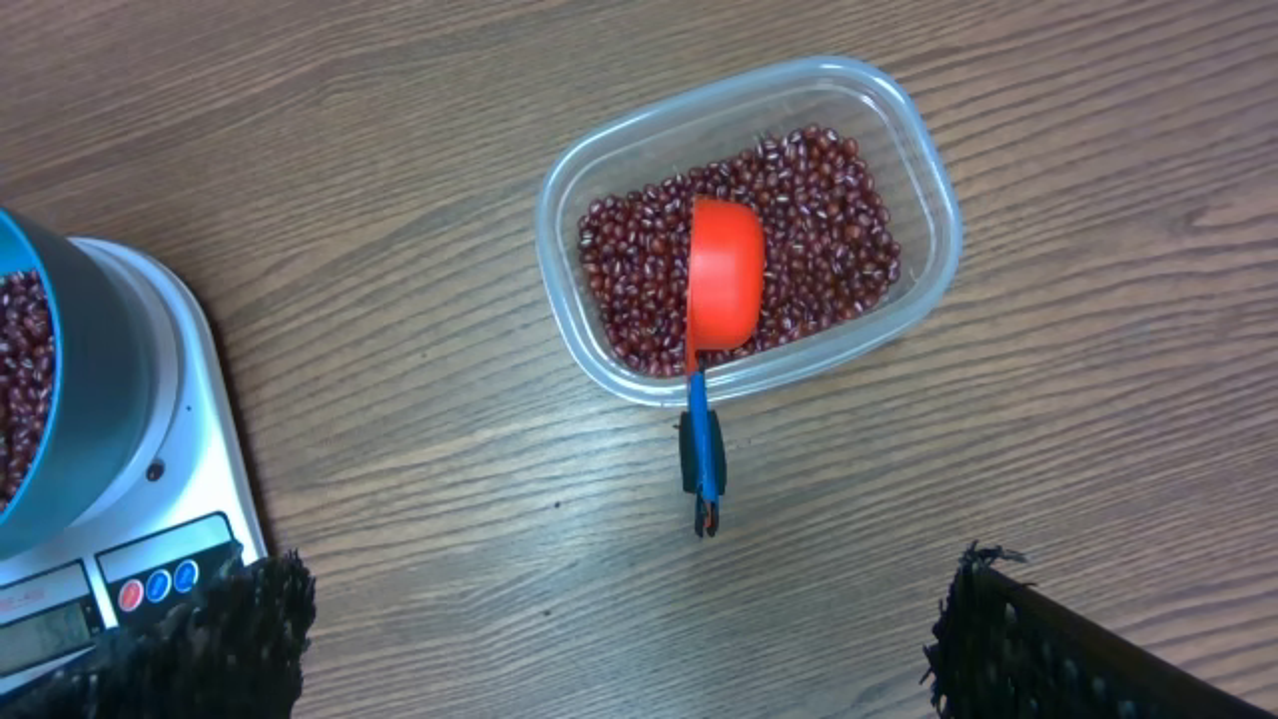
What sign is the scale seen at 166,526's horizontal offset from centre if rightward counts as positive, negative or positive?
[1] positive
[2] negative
[2] negative
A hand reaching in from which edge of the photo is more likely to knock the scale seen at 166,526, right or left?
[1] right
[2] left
[2] left
